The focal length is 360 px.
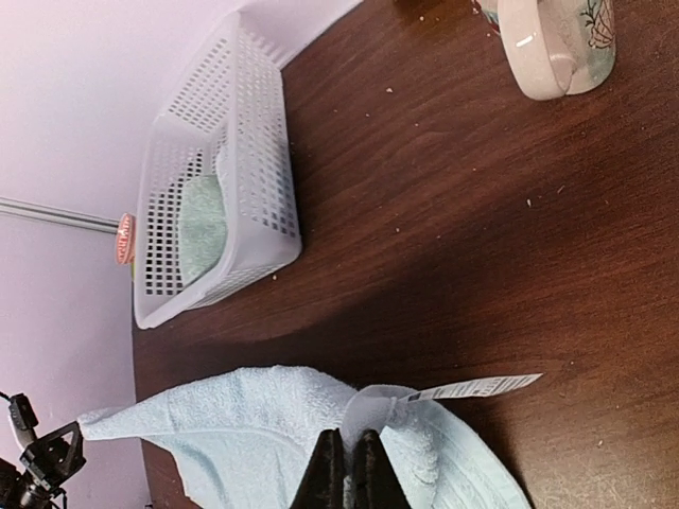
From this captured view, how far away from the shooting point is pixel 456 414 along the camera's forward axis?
0.22m

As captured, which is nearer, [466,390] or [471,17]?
[466,390]

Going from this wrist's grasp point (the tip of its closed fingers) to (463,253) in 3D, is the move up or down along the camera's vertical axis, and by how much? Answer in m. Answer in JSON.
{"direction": "up", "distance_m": 0.053}

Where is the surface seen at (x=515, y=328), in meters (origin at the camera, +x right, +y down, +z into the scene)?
(0.109, 0.048, 0.209)

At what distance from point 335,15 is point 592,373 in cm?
46.8

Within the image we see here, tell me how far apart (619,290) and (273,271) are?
0.31m

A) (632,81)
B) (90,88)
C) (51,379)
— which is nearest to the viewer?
(632,81)

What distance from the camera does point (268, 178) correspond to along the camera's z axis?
0.33m

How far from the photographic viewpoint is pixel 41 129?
1.533 ft

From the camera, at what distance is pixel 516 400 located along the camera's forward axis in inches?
7.84

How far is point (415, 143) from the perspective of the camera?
11.17 inches

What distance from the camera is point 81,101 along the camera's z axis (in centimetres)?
44.5

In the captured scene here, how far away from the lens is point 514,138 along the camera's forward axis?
0.743ft

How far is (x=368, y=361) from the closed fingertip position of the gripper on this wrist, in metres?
0.19

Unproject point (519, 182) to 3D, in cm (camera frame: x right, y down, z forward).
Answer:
(11.8, -4.7, 22.1)

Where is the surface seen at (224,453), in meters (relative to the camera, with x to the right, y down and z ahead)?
(-0.145, 0.242, 0.371)

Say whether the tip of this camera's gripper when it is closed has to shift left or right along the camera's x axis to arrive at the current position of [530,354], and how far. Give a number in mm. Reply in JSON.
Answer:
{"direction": "right", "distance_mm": 115}

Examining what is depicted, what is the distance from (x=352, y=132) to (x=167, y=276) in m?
0.30

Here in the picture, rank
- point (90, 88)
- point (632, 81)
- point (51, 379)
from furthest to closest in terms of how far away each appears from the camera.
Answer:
1. point (51, 379)
2. point (90, 88)
3. point (632, 81)

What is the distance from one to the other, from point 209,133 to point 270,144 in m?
0.25

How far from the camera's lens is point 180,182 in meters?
0.49

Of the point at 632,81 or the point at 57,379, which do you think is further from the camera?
the point at 57,379

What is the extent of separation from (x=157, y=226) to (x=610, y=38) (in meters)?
0.53

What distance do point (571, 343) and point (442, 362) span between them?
0.09 m

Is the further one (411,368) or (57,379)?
(57,379)

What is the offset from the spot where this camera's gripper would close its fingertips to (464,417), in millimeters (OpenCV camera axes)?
(80, 59, 128)

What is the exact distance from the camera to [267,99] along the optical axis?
0.37 meters
